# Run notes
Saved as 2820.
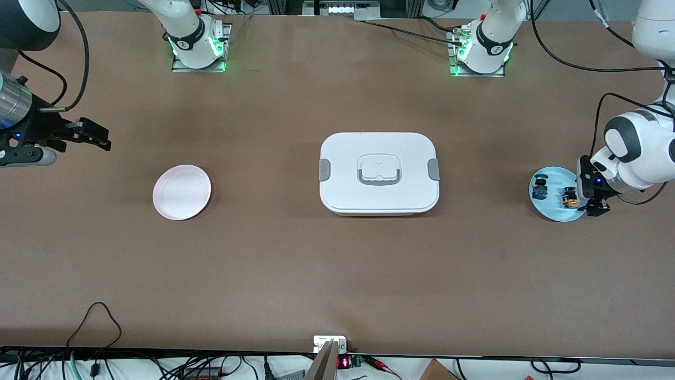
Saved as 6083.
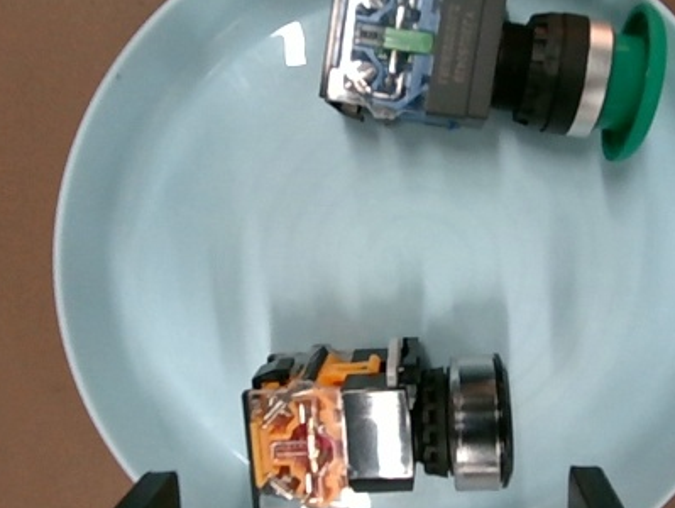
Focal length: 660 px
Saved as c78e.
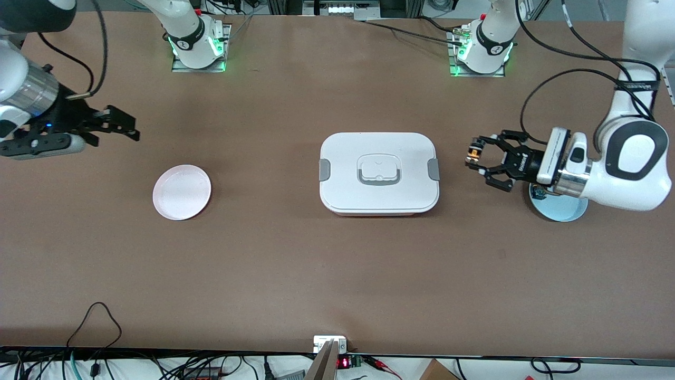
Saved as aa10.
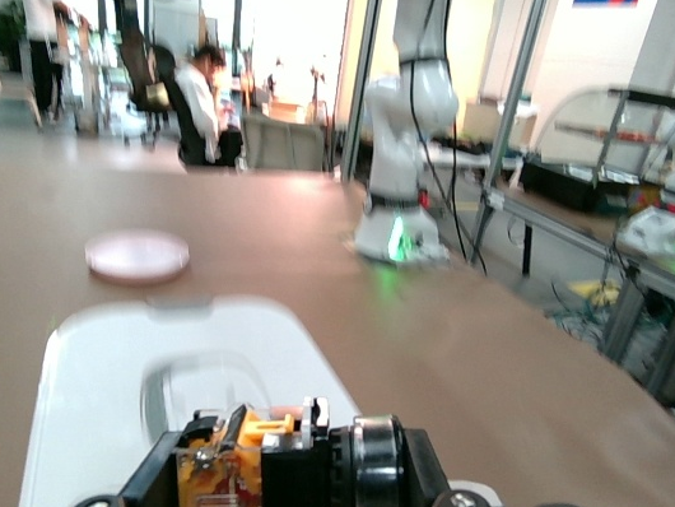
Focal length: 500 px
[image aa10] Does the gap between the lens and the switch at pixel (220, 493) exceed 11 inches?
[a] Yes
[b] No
b
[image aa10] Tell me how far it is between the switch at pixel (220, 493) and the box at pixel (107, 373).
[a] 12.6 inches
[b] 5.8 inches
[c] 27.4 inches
a
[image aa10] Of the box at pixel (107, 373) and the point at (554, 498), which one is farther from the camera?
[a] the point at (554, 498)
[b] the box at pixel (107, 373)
a
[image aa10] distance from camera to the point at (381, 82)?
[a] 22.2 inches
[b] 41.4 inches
b
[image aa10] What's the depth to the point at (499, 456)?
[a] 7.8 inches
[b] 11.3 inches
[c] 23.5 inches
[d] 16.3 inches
c
